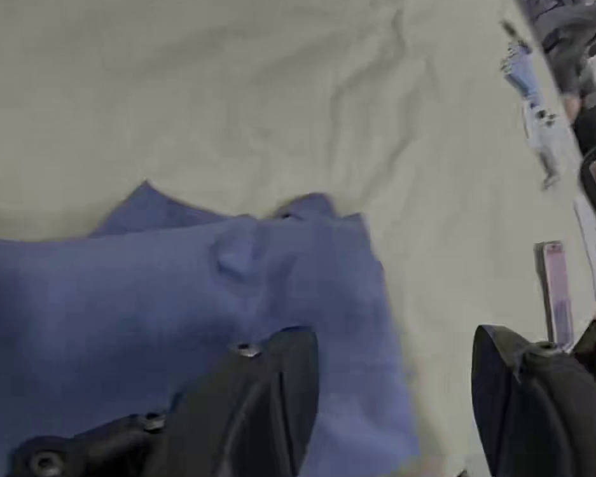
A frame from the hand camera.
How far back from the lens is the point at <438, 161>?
~13.0 inches
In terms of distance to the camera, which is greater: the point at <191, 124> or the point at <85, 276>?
the point at <191, 124>
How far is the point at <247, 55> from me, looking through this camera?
~9.5 inches
